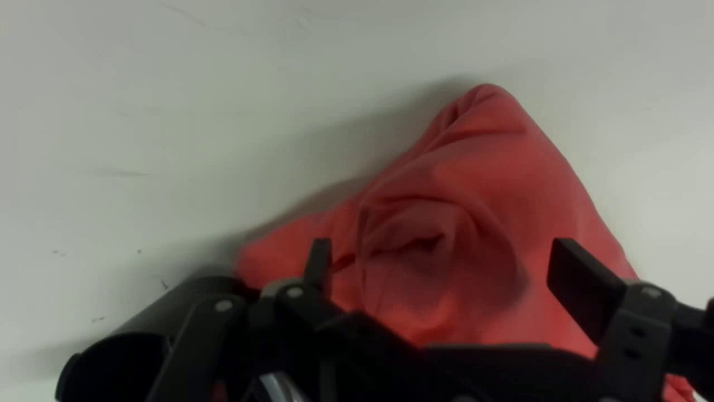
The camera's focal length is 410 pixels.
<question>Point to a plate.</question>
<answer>No plate in view</answer>
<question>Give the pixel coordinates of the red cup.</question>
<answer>Can't see any red cup</answer>
<question>Locate the cloth with one point.</question>
<answer>(x=501, y=173)</answer>
